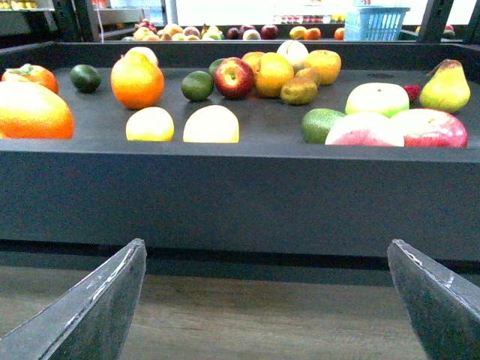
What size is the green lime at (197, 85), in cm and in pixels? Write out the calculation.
Physical span ≈ 6.2 cm
Opposite edges: (181, 85), (213, 85)
Span in the image = 213 - 181 = 32 px
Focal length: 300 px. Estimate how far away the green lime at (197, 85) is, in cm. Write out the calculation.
Distance from the camera = focal length × physical span / span in the image = 300 × 6.2 / 32 = 58.1 cm
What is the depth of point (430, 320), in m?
0.080
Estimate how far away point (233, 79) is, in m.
0.580
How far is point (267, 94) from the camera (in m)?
0.623
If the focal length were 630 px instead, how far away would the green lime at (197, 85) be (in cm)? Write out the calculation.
Distance from the camera = focal length × physical span / span in the image = 630 × 6.2 / 32 = 122.1 cm
